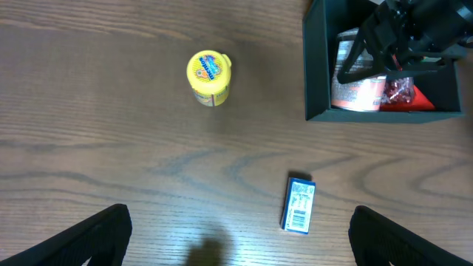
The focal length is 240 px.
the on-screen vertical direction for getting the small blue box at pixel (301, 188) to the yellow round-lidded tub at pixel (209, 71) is up
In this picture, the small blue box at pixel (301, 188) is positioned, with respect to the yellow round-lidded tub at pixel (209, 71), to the right.
